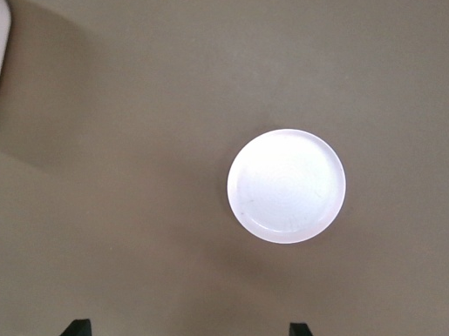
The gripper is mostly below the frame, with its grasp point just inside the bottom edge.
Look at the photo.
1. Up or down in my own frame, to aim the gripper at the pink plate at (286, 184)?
up
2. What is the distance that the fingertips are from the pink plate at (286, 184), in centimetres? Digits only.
41.6
